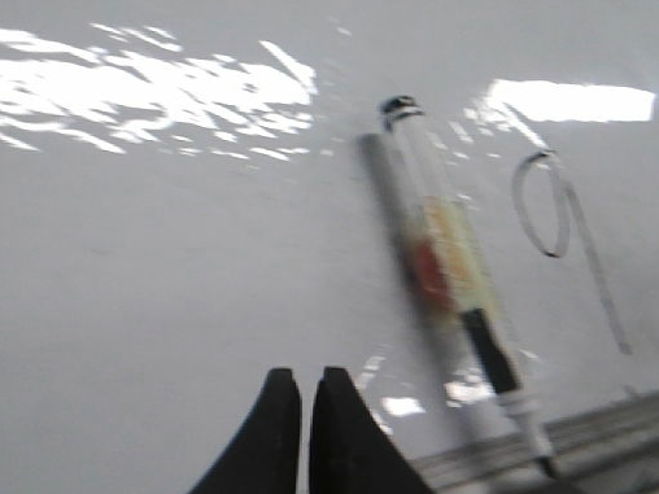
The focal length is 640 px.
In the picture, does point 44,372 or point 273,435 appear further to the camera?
point 44,372

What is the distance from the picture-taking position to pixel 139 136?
0.657 ft

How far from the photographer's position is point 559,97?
30.9 centimetres

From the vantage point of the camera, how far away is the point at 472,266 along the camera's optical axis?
0.222 m

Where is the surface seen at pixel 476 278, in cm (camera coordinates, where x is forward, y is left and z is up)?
(22.1, -5.0, -1.1)

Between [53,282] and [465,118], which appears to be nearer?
[53,282]

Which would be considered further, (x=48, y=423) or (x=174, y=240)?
(x=174, y=240)

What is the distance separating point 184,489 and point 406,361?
8.5 cm

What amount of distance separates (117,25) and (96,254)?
78 mm

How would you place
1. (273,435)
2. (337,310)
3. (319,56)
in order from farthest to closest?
(319,56), (337,310), (273,435)

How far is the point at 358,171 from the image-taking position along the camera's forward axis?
9.30 inches

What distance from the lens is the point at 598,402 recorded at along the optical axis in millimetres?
263

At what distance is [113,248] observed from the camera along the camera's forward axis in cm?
18.7

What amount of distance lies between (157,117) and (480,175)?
13.3 cm

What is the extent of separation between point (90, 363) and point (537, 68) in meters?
0.241

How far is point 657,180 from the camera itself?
0.324m

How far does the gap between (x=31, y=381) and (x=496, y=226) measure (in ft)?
0.586

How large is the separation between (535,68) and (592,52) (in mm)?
48

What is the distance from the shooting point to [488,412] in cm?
23.5

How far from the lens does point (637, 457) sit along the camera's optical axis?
0.860 ft

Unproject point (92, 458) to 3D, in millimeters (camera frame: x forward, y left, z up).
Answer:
(171, 63, -56)

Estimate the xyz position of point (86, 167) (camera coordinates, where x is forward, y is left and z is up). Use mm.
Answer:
(190, 73, 24)

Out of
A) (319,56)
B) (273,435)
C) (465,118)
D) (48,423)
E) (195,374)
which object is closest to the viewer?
(273,435)
